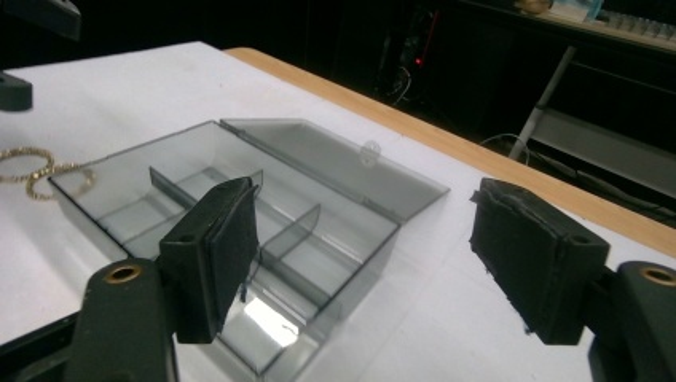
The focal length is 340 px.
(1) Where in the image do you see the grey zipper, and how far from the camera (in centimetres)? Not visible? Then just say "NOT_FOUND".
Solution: NOT_FOUND
